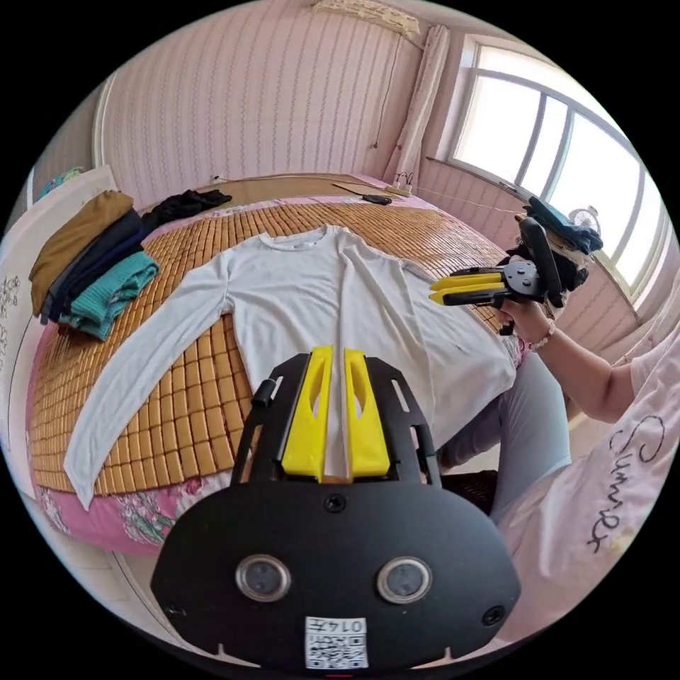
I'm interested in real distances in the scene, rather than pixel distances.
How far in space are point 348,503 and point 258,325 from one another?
1.086ft

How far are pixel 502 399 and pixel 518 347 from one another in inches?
6.19

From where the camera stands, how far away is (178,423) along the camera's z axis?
0.216 meters

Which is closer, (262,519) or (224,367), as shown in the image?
(262,519)

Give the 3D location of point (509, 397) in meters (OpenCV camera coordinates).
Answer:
(0.478, 0.144, 0.436)

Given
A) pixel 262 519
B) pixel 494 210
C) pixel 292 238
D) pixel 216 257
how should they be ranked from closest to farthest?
pixel 262 519
pixel 216 257
pixel 292 238
pixel 494 210

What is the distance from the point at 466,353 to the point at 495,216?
1845mm

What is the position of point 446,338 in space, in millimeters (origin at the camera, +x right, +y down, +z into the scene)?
(211, -17, 369)

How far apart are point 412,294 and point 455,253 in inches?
18.31

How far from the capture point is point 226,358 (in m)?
0.293

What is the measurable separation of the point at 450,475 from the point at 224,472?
0.742m

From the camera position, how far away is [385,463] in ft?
0.200

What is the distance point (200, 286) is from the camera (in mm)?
365

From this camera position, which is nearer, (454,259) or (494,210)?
(454,259)

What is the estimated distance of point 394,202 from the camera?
104.7cm

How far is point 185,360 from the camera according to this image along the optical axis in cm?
27.4

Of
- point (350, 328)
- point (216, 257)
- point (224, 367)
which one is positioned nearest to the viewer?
point (224, 367)

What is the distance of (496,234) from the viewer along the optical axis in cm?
128.9

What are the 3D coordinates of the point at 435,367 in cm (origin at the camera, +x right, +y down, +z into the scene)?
(16.5, 3.7, 32.7)

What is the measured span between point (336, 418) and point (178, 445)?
9.01 inches

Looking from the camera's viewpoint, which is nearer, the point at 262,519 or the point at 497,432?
the point at 262,519

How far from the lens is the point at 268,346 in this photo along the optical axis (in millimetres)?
310

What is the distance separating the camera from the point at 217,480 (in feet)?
0.623
